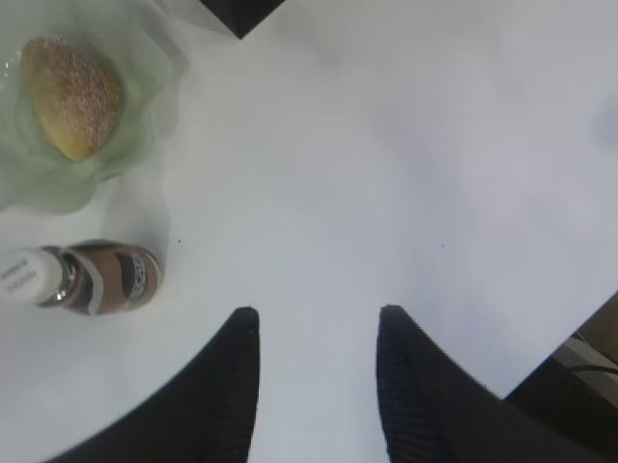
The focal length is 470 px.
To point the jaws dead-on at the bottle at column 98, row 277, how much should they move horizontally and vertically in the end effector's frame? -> left by 5.6 in, down by 3.0 in
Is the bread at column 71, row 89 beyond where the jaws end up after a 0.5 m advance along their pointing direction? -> no
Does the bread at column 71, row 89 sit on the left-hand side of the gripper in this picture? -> yes
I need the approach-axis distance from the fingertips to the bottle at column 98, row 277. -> 6.9 in
